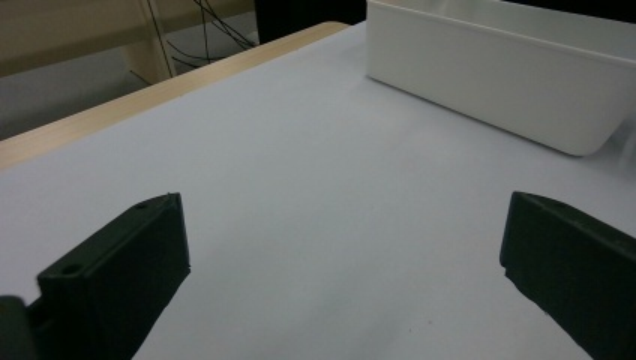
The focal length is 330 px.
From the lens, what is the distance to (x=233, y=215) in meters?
0.254

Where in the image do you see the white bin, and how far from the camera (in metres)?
[495, 74], 0.312 metres

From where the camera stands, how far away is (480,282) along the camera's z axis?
21.4 centimetres

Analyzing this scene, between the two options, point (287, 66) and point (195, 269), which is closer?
point (195, 269)

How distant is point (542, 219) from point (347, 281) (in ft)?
0.494

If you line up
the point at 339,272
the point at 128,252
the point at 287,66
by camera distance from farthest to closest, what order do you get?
the point at 287,66 → the point at 339,272 → the point at 128,252

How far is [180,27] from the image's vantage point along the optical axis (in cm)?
154.8

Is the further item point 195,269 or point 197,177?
point 197,177

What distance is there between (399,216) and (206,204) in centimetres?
15.5

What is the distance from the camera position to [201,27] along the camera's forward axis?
218.2 centimetres

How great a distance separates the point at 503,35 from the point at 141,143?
35.7 centimetres

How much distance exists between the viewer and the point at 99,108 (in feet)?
1.342

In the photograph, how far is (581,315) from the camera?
7.0 centimetres

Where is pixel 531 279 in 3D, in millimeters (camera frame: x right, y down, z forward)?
(56, 26, 83)

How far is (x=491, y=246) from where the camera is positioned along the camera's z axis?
0.772ft

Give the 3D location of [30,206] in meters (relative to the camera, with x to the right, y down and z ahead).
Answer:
(-0.228, 0.021, 0.257)

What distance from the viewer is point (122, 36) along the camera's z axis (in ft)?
4.680

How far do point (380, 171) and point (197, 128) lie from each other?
0.196m
